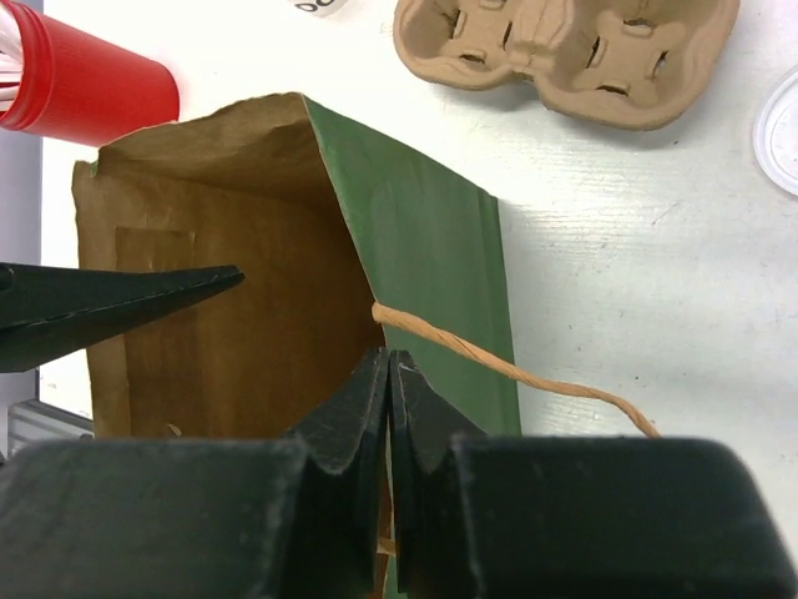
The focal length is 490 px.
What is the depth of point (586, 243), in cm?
36.6
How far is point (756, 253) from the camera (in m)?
0.323
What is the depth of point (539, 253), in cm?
38.1
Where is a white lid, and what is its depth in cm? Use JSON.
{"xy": [777, 124], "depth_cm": 31.0}
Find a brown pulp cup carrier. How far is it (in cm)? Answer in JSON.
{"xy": [619, 63], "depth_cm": 33.7}
